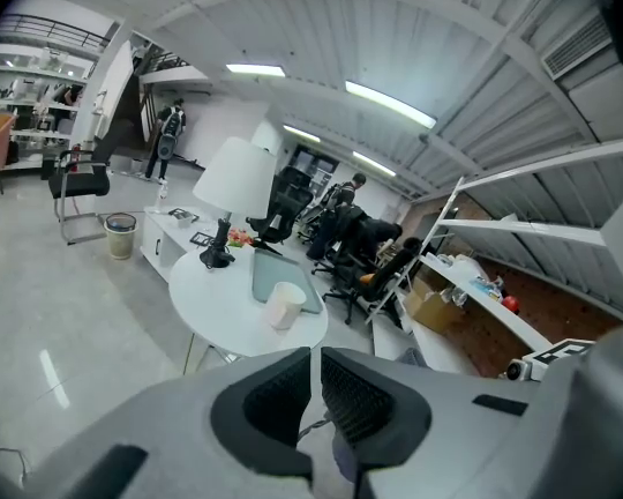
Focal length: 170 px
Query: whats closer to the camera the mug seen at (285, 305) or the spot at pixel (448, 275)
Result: Should be the mug seen at (285, 305).
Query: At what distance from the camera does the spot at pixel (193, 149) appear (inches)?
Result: Maybe 153.0 in.
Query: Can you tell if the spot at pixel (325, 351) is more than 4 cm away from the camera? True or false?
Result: True
